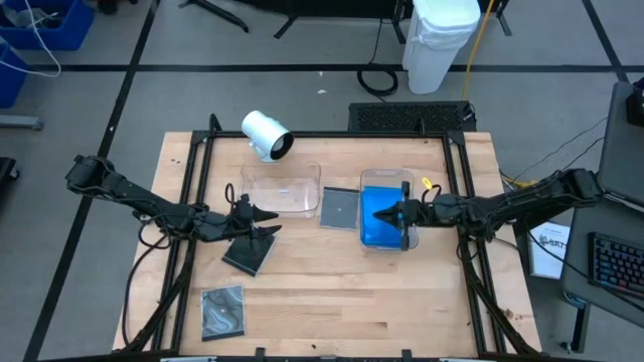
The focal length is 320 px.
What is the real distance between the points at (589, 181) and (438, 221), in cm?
33.8
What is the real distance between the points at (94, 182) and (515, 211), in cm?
104.7
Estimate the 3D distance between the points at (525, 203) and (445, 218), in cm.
18.6
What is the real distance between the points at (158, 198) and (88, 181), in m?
0.15
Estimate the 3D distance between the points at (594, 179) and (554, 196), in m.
0.11
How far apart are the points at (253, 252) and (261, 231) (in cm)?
6.0
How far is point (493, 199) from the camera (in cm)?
78.2
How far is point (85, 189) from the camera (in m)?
0.71
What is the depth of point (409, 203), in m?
0.77
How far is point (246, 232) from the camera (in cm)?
83.6
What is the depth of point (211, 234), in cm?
73.2
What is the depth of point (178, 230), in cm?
78.9
